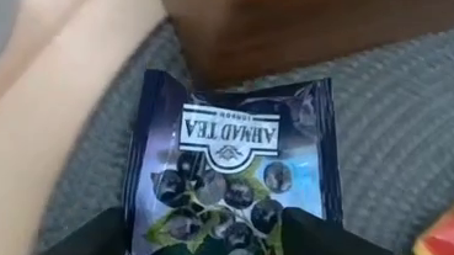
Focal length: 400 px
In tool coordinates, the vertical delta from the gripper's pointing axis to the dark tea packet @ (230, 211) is 5 millimeters up.
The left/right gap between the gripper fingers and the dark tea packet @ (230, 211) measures 7 millimeters right.
